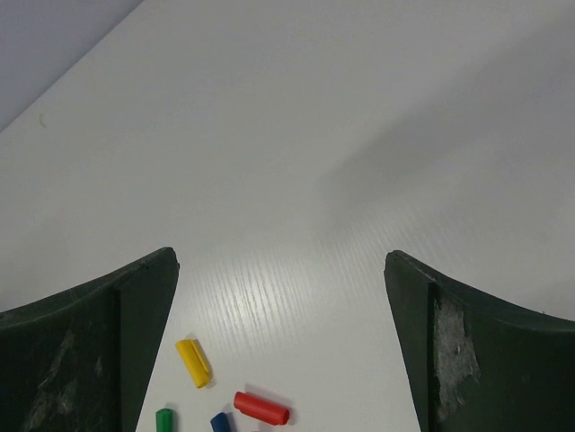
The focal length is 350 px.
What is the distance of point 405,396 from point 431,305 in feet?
0.493

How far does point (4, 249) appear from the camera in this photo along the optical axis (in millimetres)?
480

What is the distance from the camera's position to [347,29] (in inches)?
12.11

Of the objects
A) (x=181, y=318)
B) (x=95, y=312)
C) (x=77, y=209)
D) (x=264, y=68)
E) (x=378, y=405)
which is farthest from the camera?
(x=77, y=209)

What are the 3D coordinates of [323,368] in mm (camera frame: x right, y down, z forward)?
(20, 107, 244)

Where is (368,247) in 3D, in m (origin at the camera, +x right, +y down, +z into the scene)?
(0.053, 0.024, 0.251)

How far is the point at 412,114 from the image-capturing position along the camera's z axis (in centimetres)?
26.1

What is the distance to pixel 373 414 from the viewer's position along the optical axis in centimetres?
22.2

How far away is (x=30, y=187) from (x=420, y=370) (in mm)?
566

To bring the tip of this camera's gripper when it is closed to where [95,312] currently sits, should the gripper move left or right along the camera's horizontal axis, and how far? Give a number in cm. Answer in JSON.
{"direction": "left", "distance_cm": 4.8}

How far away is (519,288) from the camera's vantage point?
20.4 cm

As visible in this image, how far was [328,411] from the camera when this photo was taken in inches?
9.25

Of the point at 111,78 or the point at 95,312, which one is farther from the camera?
the point at 111,78

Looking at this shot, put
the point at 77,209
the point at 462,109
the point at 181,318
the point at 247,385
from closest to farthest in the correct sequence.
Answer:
the point at 462,109 → the point at 247,385 → the point at 181,318 → the point at 77,209

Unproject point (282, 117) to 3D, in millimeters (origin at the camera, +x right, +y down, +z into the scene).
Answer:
(-11, -86, 316)

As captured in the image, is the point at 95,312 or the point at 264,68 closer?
the point at 95,312

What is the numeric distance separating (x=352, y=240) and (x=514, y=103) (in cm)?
14.1

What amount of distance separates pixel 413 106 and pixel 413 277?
0.612 feet

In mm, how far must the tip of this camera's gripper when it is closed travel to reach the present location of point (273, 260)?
136

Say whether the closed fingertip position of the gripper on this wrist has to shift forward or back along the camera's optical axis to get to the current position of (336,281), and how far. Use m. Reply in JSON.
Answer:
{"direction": "forward", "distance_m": 0.106}

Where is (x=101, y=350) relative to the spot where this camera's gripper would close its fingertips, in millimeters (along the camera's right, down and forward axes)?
(-48, 19, -57)

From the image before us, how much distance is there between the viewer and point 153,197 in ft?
1.206

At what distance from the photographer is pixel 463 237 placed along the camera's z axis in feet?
0.736

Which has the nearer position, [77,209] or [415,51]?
[415,51]

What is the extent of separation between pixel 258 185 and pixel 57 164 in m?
0.334

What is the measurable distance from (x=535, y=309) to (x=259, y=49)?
31.7cm

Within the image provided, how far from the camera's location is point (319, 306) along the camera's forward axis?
25.6cm
